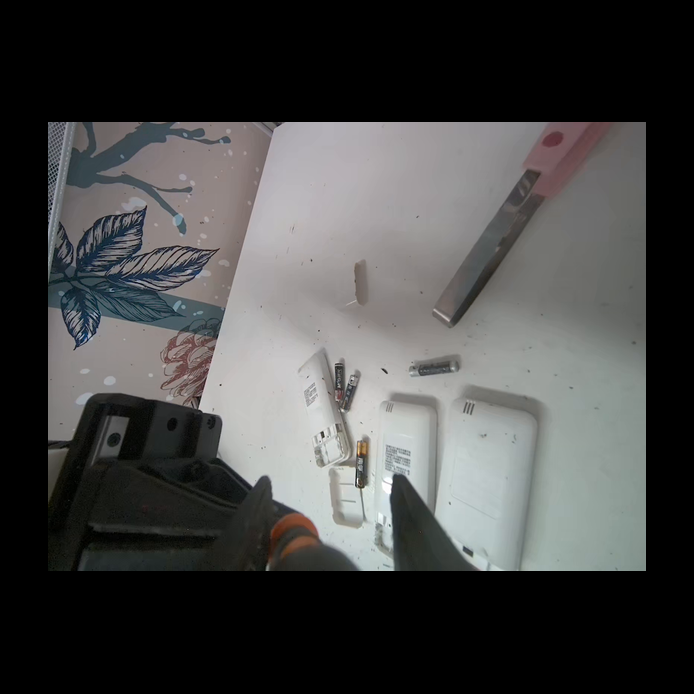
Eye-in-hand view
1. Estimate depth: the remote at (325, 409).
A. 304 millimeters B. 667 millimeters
A. 304 millimeters
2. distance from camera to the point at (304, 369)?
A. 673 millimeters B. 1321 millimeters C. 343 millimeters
C. 343 millimeters
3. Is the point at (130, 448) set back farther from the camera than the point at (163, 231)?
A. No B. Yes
A. No
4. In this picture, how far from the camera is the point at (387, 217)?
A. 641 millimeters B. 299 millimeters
B. 299 millimeters
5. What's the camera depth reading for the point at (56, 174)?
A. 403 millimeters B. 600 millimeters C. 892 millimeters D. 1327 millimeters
A. 403 millimeters
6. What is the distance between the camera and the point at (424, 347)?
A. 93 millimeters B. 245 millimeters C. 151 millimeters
B. 245 millimeters
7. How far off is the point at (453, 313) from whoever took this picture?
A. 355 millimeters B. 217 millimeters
B. 217 millimeters
